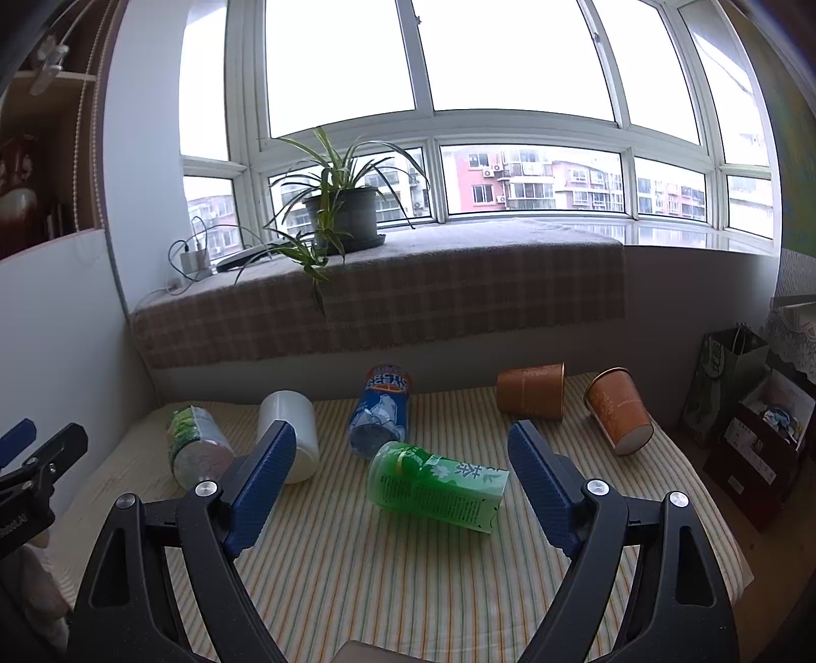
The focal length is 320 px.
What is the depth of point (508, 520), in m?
0.233
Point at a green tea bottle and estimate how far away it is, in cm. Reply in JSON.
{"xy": [439, 487], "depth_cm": 22.3}
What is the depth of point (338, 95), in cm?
88.7
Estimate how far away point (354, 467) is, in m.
0.323
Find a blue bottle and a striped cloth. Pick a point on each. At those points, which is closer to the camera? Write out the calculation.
Blue bottle: pixel (380, 413), depth ≈ 31.2 cm
Striped cloth: pixel (408, 571), depth ≈ 20.1 cm
Comparison: 20.1 < 31.2
Closer: striped cloth
